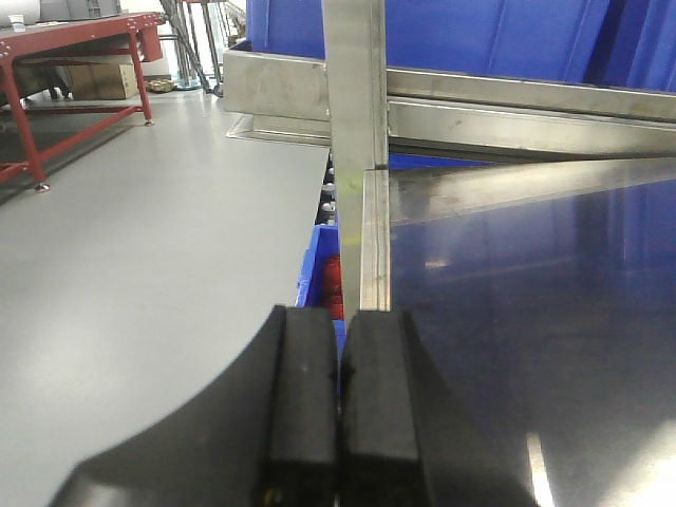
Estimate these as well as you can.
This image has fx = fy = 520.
### Determine whether the spot at <503, 310> is located at a distance greater than 60 cm from the camera.
Nope.

### How far back from the lens is the spot at <317, 442> (cm)?
It's roughly 7.7 cm from the lens.

### Give the depth of the spot at <249, 92> relative to the camera. Measure in cm.
62.2 cm.

### Quick one: depth of the spot at <580, 90> (cm)?
About 59.1 cm from the camera.

### How far is the spot at <483, 331> from where the picture was taken (cm)?
About 34.4 cm.

### what is distance of the spot at <373, 389> to the camera
Measure in cm.
About 8.6 cm from the camera.

### Given 110 cm, is the spot at <125, 322> nearer the camera than that?
Nope.

